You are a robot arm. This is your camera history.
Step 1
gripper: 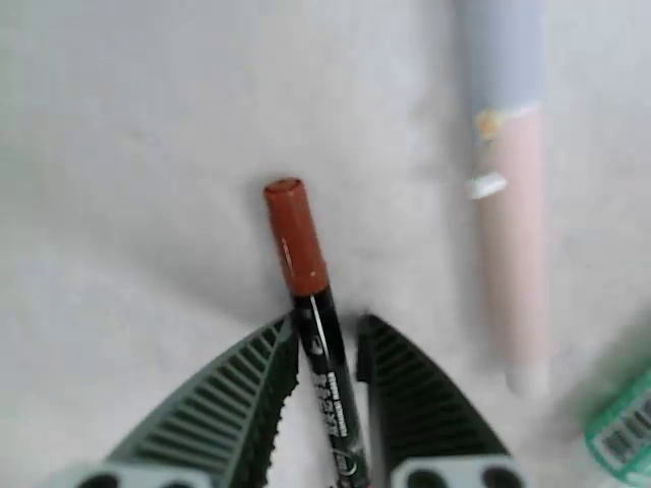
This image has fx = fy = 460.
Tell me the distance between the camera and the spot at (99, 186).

11.5 cm

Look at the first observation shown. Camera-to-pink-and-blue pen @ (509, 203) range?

11.7 cm

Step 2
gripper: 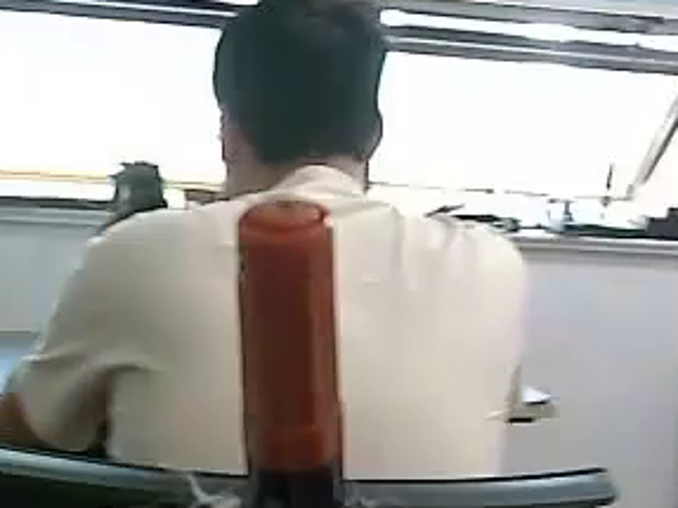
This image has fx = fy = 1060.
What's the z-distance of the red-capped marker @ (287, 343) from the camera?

11.4 cm

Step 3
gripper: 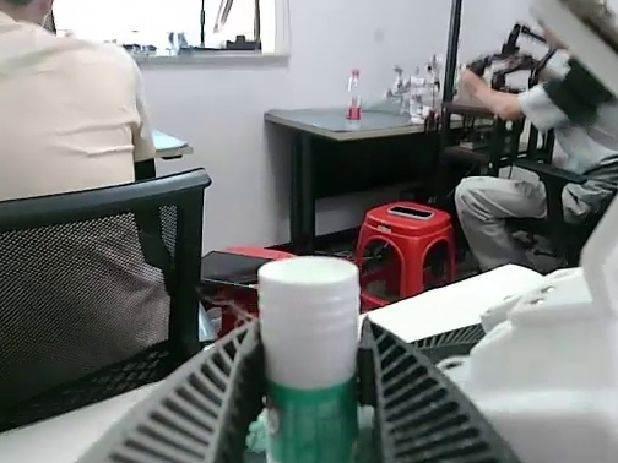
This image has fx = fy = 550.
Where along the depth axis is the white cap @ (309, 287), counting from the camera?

11.0 cm

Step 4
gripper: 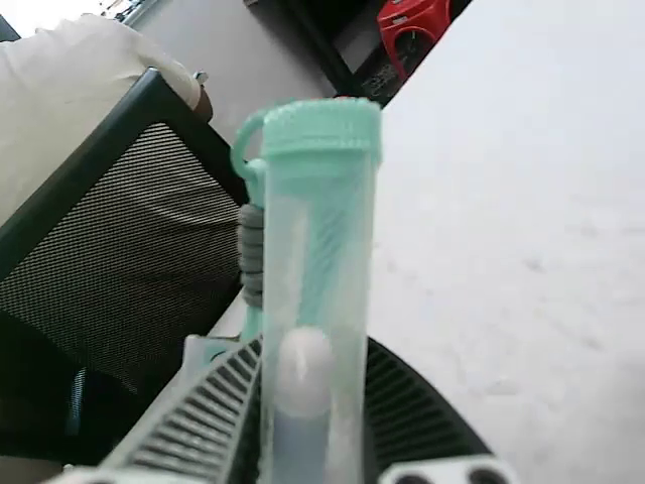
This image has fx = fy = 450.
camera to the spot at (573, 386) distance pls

18.0 cm

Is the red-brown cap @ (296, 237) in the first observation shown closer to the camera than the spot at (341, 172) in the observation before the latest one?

Yep

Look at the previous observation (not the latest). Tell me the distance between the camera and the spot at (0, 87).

70.3 cm

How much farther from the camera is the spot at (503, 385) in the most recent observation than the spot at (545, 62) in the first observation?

9.4 cm

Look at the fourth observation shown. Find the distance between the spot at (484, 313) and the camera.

22.0 cm

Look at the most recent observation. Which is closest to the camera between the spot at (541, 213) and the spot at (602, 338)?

The spot at (602, 338)

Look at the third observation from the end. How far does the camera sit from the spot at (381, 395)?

91.5 cm

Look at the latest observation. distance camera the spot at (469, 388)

20.6 cm

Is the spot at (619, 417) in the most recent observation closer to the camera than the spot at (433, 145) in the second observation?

Yep

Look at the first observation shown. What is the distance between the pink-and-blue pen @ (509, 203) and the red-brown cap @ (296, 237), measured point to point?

5.5 cm

